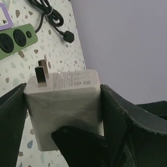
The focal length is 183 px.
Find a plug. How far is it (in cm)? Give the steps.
Position in the image: (66, 103)
Opposite edges: (28, 110), (100, 92)
Apparent size = √((100 − 28)² + (110 − 92)²) = 74 px
Physical size ≈ 5.2 cm
Distance = focal length × physical size ÷ apparent size = 183 × 5.2 ÷ 74 = 12.9 cm
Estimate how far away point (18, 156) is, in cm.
31.1
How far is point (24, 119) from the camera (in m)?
0.133
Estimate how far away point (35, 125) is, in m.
0.134
